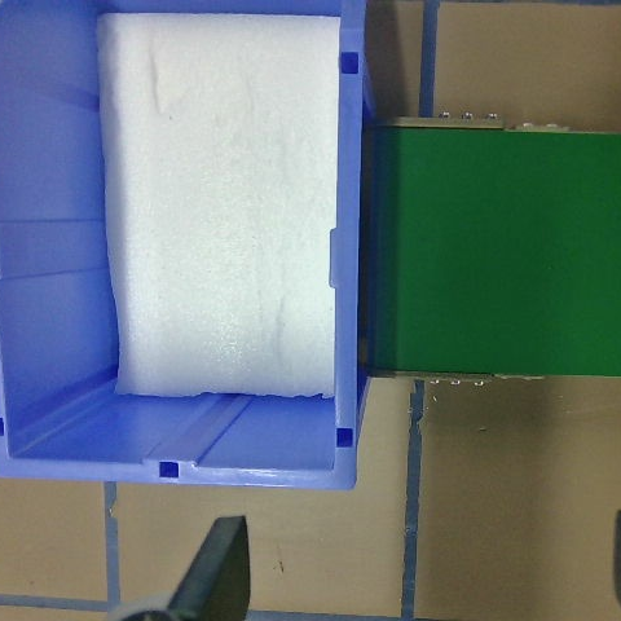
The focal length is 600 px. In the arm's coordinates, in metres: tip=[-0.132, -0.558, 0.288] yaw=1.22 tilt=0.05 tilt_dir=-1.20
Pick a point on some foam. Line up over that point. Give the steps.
Foam: pixel (219, 104)
Spot straight below the gripper: (413, 357)
Gap right in the picture: about -0.126 m
Gap up in the picture: about 0.161 m
Picture right, in the arm's axes = (cos(yaw), sin(yaw)) = (cos(1.22), sin(1.22)) = (0.344, 0.939)
Picture up, in the arm's axes = (-sin(yaw), cos(yaw)) = (-0.939, 0.344)
Move = gap right * picture right + gap up * picture up = -0.126 * (0.344, 0.939) + 0.161 * (-0.939, 0.344) = (-0.195, -0.063) m
Goal = tip + move = (-0.132, -0.558) + (-0.195, -0.063) = (-0.327, -0.621) m
Distance to move = sqrt((-0.195)^2 + (-0.063)^2) = 0.205 m
Lined up to begin with (within 0.02 m)? 0.205 >= 0.02, so no
